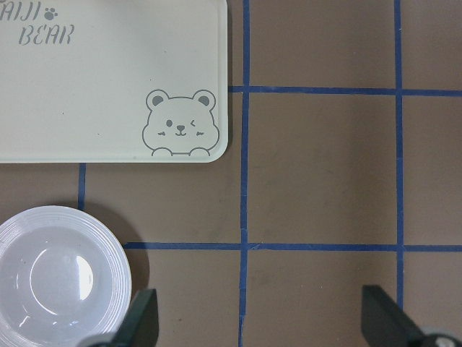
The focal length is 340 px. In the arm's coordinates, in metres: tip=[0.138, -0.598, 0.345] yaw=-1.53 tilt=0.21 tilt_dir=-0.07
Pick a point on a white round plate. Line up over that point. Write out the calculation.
White round plate: pixel (66, 280)
Where the gripper would land: (236, 234)
Gap right in the image ≈ -0.255 m
Gap up in the image ≈ -0.060 m
Image right, in the arm's axes = (cos(yaw), sin(yaw)) = (cos(-1.53), sin(-1.53)) = (0.041, -0.999)
Image up, in the arm's axes = (-sin(yaw), cos(yaw)) = (0.999, 0.041)
Move = gap right × image right + gap up × image up = -0.255 × (0.041, -0.999) + (-0.060) × (0.999, 0.041) = (-0.070, 0.252) m
New position = tip + move = (0.138, -0.598) + (-0.070, 0.252) = (0.068, -0.346) m
Distance to move = √((-0.070)² + 0.252²) = 0.262 m
Lined up before moving (within 0.02 m)? 0.262 ≥ 0.02, so no
